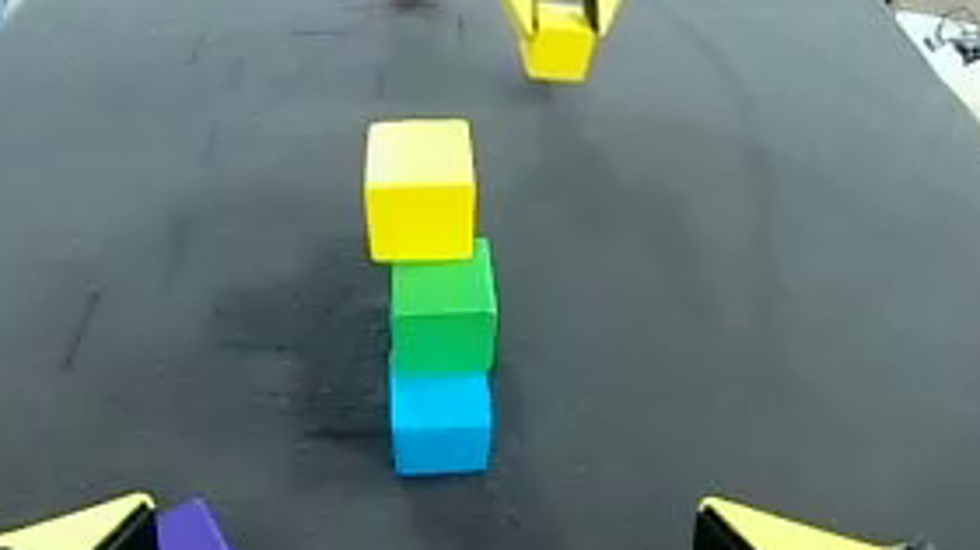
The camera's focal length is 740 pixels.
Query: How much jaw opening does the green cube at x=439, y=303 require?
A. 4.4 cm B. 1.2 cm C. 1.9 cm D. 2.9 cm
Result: D. 2.9 cm
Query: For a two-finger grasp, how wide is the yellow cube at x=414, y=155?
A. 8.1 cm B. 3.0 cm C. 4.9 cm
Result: B. 3.0 cm
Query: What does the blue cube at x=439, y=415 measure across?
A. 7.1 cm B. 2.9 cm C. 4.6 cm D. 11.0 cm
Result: B. 2.9 cm
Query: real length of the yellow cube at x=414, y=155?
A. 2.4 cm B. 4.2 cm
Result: B. 4.2 cm
